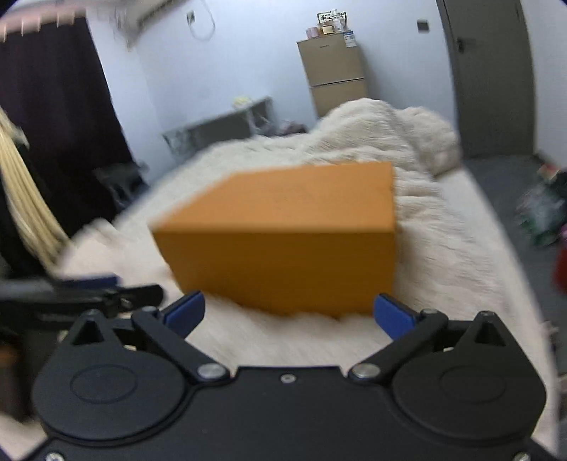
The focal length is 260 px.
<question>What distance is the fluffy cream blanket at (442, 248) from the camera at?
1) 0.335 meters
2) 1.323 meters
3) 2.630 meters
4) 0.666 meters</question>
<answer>1) 0.335 meters</answer>
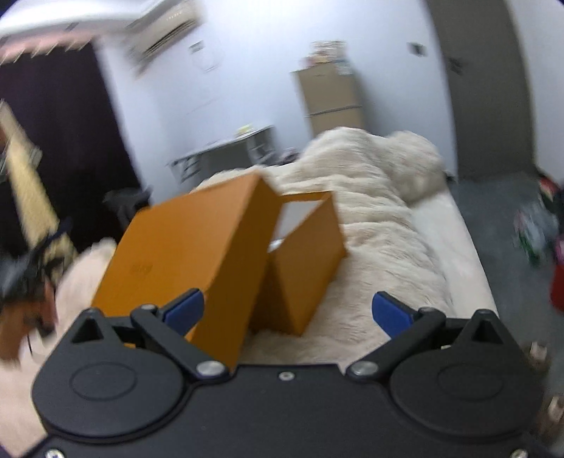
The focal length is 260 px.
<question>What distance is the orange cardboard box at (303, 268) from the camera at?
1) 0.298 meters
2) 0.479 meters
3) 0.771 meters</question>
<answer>1) 0.298 meters</answer>
